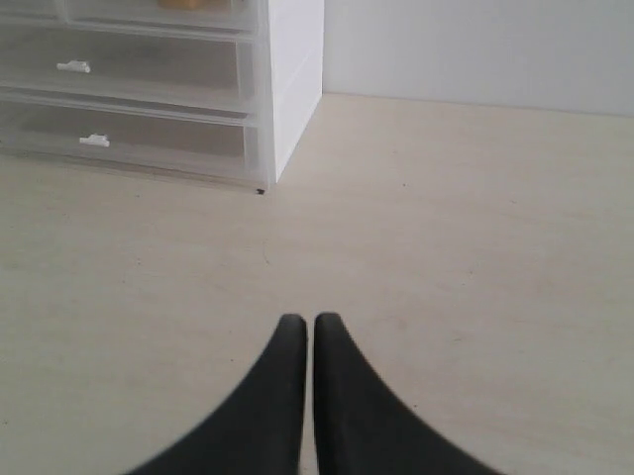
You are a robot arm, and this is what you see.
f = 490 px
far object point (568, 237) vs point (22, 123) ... Point (22, 123)
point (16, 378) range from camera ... 12 inches
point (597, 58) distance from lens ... 22 inches
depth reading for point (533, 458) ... 10 inches
